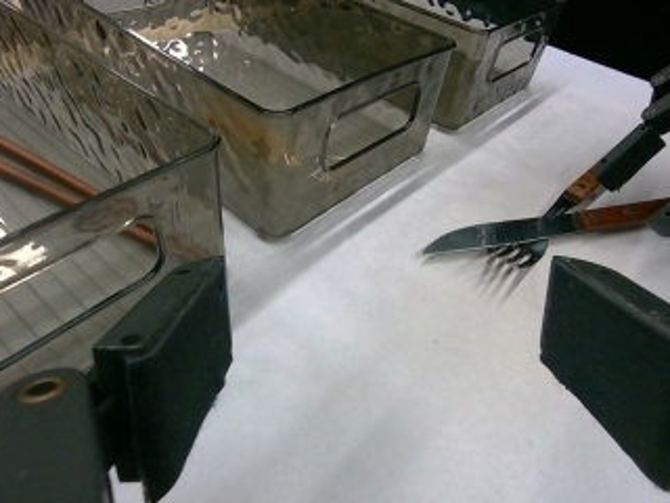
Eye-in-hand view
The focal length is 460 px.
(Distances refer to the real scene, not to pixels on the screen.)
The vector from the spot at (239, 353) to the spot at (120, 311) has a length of 5.0 cm.
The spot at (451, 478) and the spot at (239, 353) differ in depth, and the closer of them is the spot at (451, 478).
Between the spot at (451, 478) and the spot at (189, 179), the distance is 14.7 cm.
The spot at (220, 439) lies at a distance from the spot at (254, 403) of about 1.8 cm.
